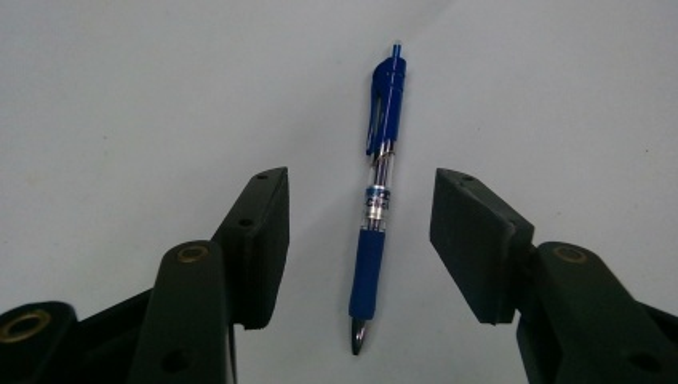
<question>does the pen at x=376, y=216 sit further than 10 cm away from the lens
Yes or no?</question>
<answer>yes</answer>
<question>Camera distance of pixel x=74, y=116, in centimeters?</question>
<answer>18.8 cm</answer>
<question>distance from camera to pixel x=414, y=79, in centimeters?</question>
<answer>17.8 cm</answer>
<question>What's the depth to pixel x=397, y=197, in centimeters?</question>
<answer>16.8 cm</answer>
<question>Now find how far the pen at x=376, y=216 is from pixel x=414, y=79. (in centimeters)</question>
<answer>7.5 cm</answer>
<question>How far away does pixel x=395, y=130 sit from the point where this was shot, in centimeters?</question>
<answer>16.7 cm</answer>
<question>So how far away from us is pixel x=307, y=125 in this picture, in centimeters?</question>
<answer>17.7 cm</answer>
